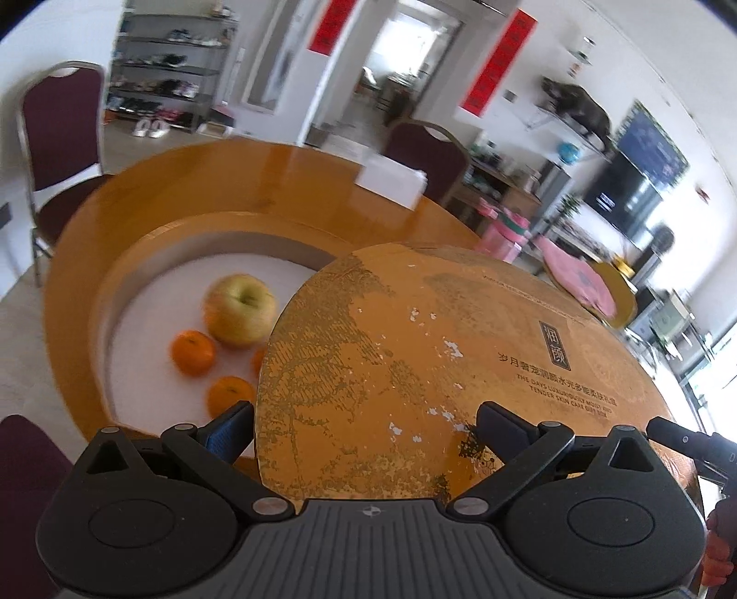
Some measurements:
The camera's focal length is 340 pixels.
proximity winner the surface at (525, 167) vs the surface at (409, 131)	surface at (409, 131)
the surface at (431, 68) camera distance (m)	3.16
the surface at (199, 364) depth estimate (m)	0.27
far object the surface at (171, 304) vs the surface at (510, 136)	surface at (510, 136)
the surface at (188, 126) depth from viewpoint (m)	2.28
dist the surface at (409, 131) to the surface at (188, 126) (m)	2.22
